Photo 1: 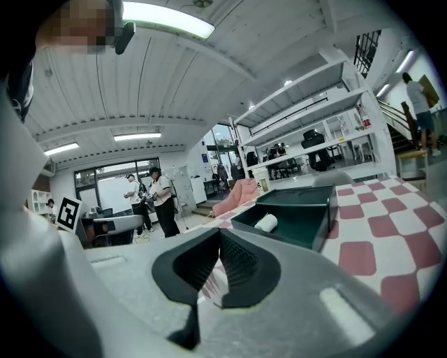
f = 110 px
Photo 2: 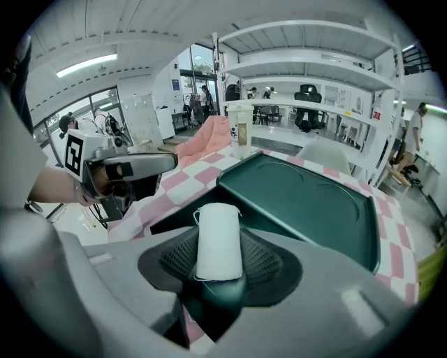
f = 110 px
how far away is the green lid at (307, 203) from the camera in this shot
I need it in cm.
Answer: 12 centimetres
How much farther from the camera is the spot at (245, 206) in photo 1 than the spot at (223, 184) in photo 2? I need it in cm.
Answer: 43 centimetres
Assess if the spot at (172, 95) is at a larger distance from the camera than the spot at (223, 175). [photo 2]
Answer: yes
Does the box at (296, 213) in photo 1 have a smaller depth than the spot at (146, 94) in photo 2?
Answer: yes
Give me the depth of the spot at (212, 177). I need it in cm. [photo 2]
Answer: 31 centimetres
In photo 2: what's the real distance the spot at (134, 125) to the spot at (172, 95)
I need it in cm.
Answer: 196 centimetres
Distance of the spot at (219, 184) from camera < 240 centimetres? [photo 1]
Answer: no
